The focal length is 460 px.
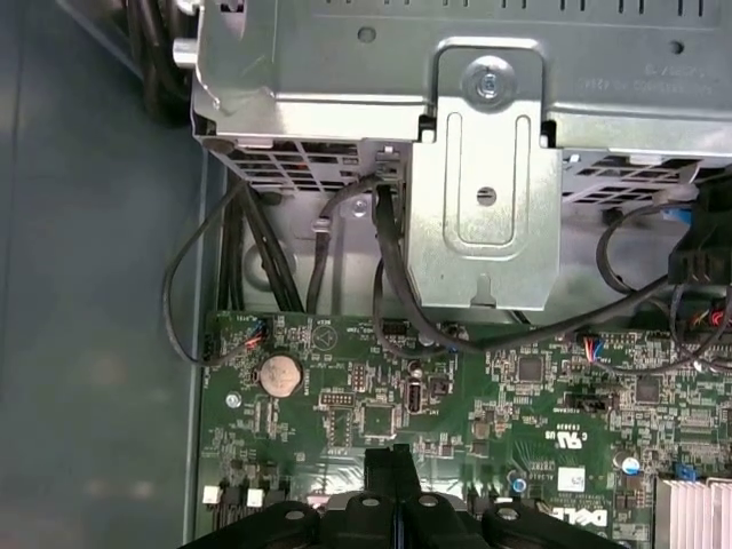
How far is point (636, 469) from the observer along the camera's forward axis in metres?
0.213

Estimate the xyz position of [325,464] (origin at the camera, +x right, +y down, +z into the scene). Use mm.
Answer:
(-19, 92, 224)

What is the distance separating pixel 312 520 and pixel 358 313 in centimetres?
14.5

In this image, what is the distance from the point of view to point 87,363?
0.138 m

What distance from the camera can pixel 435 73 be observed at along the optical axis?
146 mm

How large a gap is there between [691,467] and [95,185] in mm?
282

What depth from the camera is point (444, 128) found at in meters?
0.145

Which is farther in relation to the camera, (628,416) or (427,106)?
(628,416)

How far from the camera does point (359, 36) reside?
0.146 m

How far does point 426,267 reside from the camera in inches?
5.68

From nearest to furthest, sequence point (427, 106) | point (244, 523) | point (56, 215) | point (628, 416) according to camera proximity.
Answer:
point (244, 523) → point (56, 215) → point (427, 106) → point (628, 416)

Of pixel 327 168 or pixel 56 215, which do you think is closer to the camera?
pixel 56 215

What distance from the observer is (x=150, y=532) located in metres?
0.184

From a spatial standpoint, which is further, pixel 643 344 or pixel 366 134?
pixel 643 344

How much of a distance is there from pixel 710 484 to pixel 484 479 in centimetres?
10.6

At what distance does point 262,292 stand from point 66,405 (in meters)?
0.122

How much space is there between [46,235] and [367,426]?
0.160 metres

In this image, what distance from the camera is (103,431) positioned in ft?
0.484

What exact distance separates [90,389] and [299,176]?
0.382ft

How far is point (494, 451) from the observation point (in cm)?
22.3

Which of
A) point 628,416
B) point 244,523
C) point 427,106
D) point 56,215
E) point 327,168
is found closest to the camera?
point 244,523

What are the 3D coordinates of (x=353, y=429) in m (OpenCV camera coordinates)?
(-0.005, 0.074, 0.224)

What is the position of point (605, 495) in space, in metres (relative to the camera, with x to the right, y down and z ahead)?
(0.119, 0.106, 0.221)
